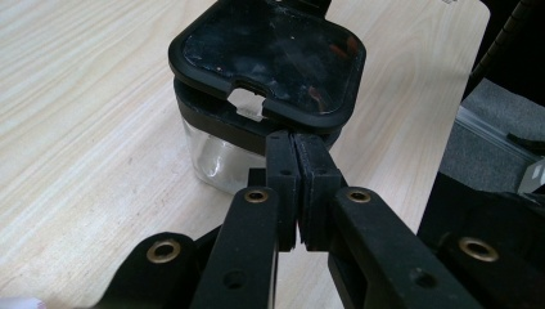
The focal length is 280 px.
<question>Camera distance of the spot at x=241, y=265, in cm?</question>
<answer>5.0 cm</answer>
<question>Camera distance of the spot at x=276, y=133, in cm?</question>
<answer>10.5 cm</answer>
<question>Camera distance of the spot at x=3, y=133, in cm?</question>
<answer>17.8 cm</answer>
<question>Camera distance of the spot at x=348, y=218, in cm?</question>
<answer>6.3 cm</answer>
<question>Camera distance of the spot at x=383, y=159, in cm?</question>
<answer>21.3 cm</answer>
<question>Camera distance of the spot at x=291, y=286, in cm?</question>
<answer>16.1 cm</answer>
